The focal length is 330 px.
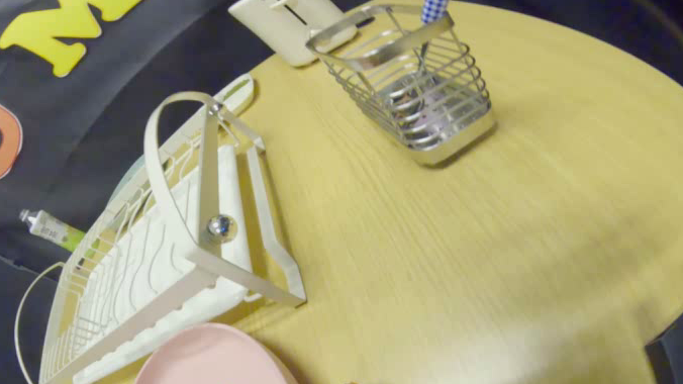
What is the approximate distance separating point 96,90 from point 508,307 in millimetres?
883

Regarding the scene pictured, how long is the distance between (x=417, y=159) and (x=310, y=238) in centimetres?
10.0

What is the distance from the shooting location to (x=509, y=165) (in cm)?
19.1

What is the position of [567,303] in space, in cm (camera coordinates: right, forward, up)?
(11.4, 12.1, -5.1)

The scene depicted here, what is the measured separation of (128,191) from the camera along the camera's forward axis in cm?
33.8

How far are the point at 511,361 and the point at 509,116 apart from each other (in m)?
0.188

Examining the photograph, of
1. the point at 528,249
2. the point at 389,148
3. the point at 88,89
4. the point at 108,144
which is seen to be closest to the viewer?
the point at 528,249

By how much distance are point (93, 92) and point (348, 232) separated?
773 mm

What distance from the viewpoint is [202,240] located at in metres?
0.141

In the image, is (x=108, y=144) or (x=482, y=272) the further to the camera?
(x=108, y=144)

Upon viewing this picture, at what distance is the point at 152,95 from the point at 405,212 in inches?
28.70

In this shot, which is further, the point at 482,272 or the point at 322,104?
the point at 322,104

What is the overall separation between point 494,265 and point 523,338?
1.84 inches

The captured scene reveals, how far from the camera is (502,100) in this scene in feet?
0.753

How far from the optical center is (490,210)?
179 mm

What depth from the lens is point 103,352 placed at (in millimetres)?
175

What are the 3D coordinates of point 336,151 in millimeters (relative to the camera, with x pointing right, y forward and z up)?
(-3, 296, 43)

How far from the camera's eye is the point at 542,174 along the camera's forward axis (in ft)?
0.571

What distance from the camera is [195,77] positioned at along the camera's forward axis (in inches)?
26.82

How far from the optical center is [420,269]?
17.5cm

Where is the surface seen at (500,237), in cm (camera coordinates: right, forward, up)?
(8.9, 16.4, -2.4)

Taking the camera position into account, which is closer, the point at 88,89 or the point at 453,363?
the point at 453,363

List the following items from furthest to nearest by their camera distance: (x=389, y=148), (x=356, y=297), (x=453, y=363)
1. (x=389, y=148)
2. (x=356, y=297)
3. (x=453, y=363)
